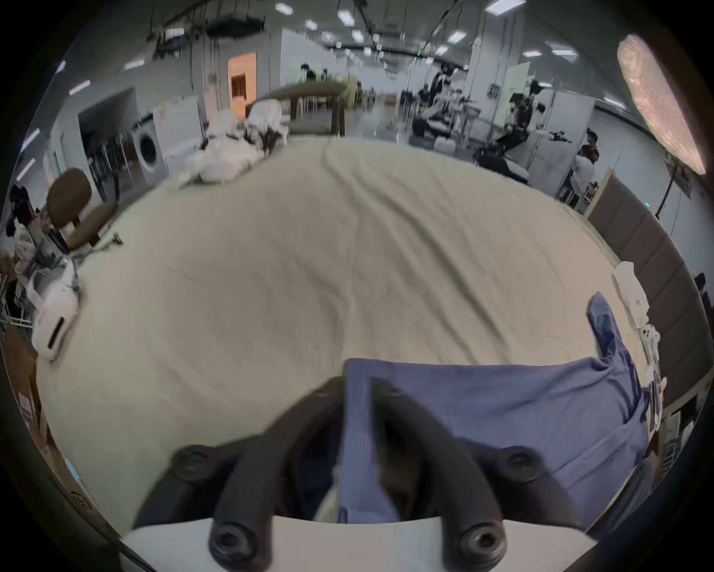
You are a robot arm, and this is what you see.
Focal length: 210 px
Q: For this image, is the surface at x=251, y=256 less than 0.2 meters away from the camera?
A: No
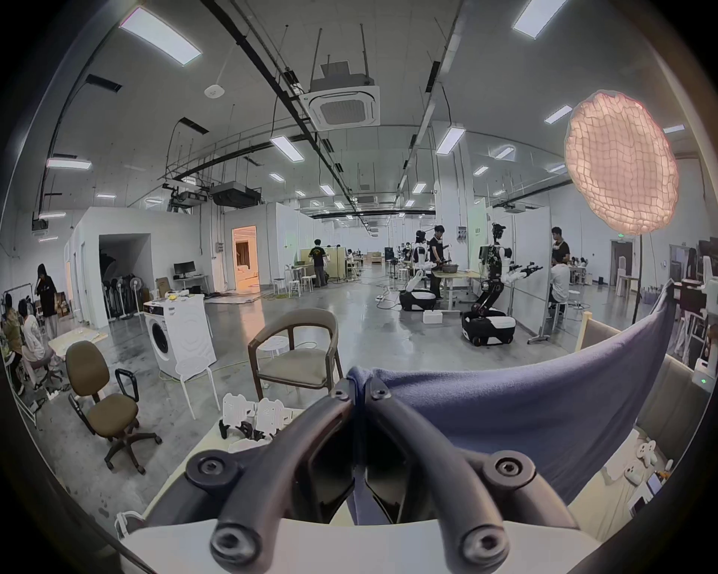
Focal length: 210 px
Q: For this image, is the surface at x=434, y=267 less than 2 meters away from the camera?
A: No
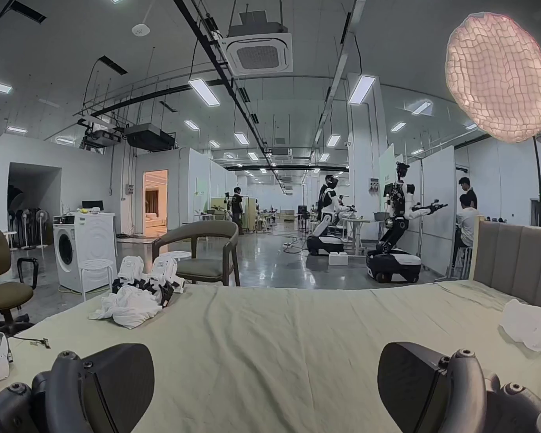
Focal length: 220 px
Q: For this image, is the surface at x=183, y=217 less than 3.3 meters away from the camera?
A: No
